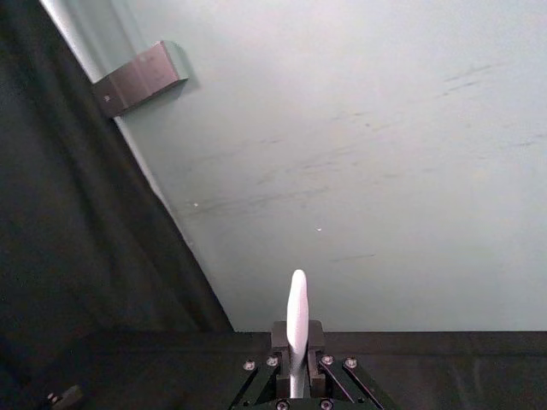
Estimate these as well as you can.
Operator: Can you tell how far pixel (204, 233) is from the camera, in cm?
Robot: Maybe 98.2 centimeters.
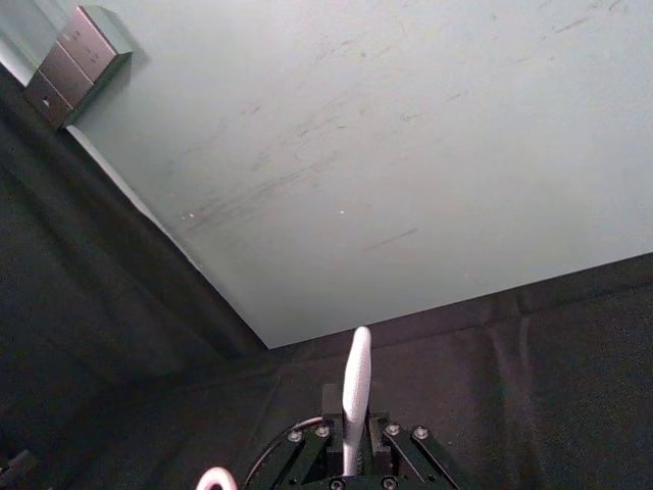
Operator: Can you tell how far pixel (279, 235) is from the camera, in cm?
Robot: Maybe 84.8 centimeters.
